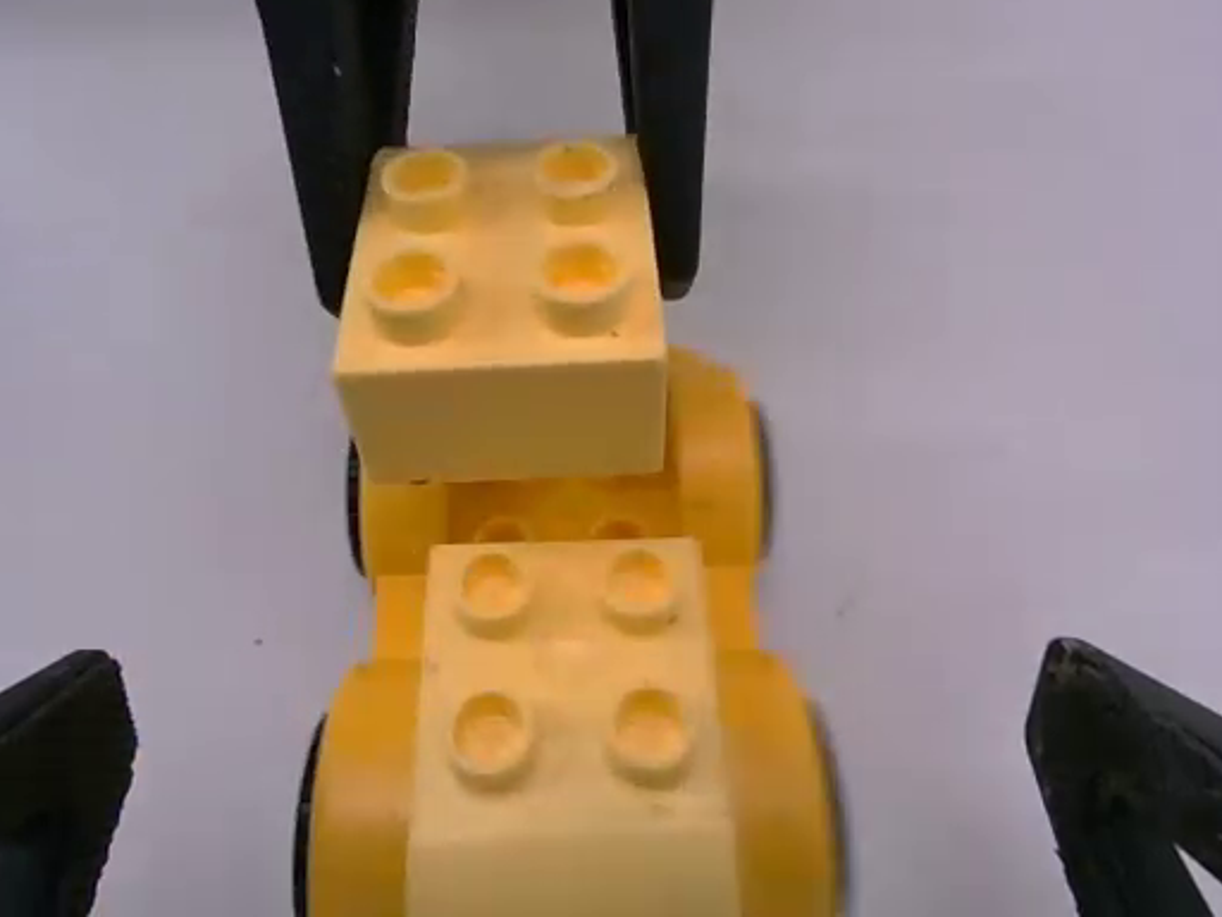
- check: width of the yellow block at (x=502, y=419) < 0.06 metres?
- yes
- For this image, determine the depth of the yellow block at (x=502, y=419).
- about 9.4 centimetres
